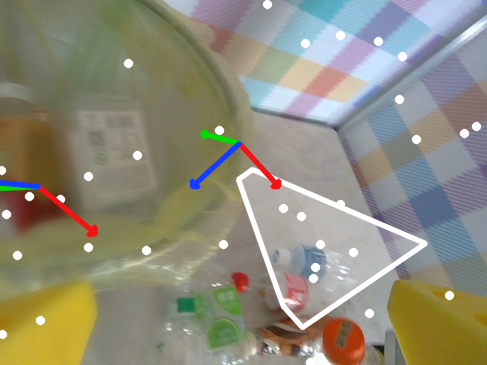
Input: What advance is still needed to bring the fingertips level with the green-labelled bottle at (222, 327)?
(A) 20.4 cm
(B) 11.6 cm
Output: (A) 20.4 cm
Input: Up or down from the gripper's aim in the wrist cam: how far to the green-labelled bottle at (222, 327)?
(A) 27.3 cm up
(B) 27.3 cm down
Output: (B) 27.3 cm down
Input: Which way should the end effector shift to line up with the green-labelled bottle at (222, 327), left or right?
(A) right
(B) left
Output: (B) left
